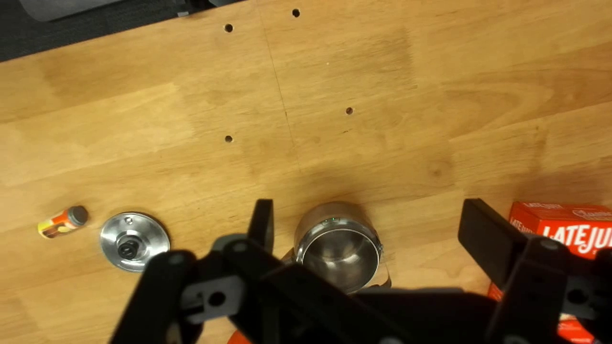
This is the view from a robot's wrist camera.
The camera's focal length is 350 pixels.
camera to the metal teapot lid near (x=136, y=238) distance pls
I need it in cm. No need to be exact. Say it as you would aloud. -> Forty-eight centimetres
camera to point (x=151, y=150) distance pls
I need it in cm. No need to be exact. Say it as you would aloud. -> Forty-six centimetres
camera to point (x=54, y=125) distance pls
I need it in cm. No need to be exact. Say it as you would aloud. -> Forty-four centimetres
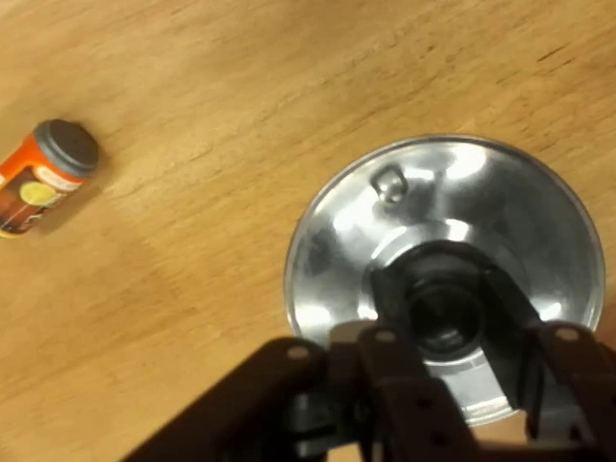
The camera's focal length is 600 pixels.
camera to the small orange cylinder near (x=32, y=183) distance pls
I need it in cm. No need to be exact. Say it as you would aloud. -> Twenty-five centimetres
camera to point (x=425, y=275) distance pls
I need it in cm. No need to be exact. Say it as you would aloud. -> Sixteen centimetres
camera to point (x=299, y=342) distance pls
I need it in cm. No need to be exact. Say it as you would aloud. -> Twelve centimetres
